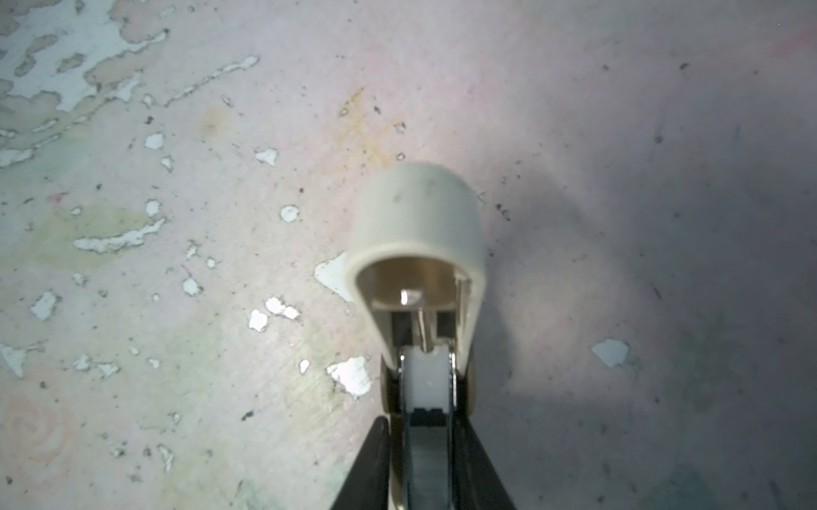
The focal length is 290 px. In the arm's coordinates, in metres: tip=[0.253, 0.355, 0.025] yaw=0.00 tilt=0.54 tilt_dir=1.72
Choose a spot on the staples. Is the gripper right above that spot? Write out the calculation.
Staples: pixel (428, 463)
Going straight down, the gripper lands at: (412, 431)
Offset right in the picture: about 0.005 m
Offset up in the picture: about -0.004 m
Picture right, in the arm's axes = (cos(yaw), sin(yaw)) = (cos(0.00), sin(0.00)) = (1.000, 0.000)
Picture up, in the arm's axes = (-sin(yaw), cos(yaw)) = (0.000, 1.000)
Move = offset right * picture right + offset up * picture up = 0.005 * (1.000, 0.000) + (-0.004) * (0.000, 1.000) = (0.005, -0.004) m
Target = tip + move = (0.253, 0.355) + (0.005, -0.004) = (0.258, 0.351) m
Length of the move = sqrt(0.005^2 + (-0.004)^2) = 0.006 m
Lined up (within 0.02 m)? 0.006 < 0.02, so yes
